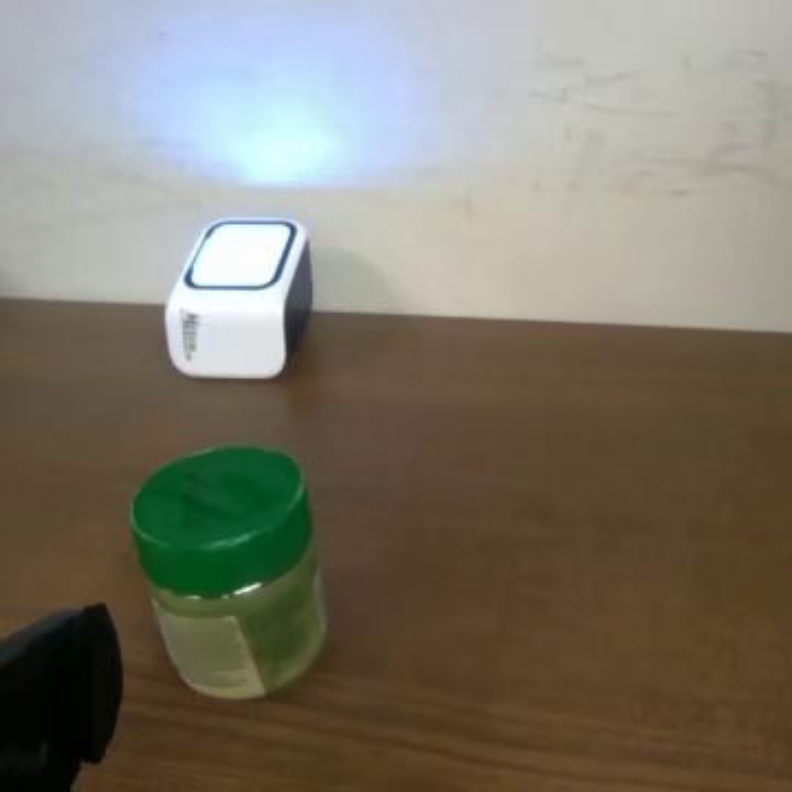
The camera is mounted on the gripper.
max dimension of the green-lidded jar:
9.9 centimeters
